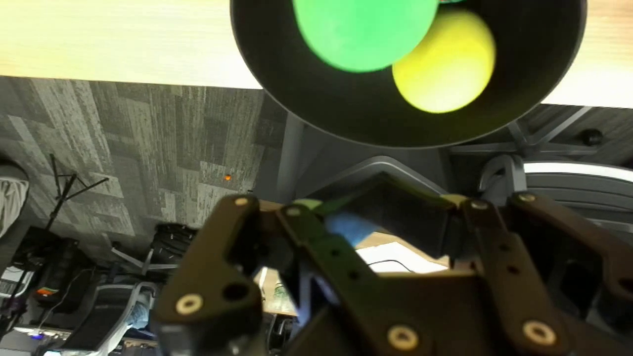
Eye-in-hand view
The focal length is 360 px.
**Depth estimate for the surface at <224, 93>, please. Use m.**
Approximately 1.304 m

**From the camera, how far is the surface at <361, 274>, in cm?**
Approximately 8.5 cm

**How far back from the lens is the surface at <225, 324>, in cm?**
Approximately 7.9 cm

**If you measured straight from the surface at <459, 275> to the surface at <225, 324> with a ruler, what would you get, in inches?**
Approximately 2.3 in

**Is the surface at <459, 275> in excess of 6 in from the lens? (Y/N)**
N

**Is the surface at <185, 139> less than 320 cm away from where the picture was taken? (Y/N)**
Y

